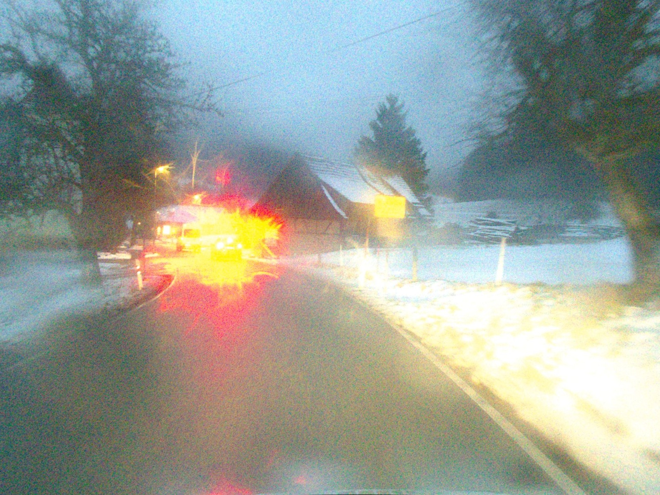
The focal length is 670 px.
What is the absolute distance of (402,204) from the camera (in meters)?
20.3

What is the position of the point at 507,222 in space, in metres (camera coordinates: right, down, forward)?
(17.93, -2.35, 66.37)

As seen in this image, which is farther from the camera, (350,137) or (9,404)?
(350,137)

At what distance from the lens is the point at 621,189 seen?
890cm

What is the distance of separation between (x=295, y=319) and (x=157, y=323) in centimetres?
269

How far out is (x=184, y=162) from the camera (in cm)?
2985

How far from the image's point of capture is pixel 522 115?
10.3m

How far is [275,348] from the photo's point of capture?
31.6 ft

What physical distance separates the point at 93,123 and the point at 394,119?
9487 mm

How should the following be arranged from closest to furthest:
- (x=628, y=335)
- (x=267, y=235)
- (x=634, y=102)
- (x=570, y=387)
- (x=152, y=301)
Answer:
1. (x=570, y=387)
2. (x=628, y=335)
3. (x=634, y=102)
4. (x=152, y=301)
5. (x=267, y=235)

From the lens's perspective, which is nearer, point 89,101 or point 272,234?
point 89,101

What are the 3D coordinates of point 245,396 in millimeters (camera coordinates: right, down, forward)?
(-856, 1449, 6837)

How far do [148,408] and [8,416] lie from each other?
4.04ft

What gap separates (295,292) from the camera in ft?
64.4

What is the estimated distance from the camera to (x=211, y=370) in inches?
320

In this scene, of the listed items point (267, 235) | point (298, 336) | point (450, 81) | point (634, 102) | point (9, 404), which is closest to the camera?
point (9, 404)

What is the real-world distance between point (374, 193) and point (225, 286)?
6033 millimetres

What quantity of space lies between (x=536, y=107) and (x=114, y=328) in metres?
8.13

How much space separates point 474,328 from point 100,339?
6105mm

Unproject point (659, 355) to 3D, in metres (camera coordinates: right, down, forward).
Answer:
(3.16, 0.99, 6.27)

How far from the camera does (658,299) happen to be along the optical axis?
28.8ft

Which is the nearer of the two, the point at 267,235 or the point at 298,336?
the point at 298,336

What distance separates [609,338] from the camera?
7.55m
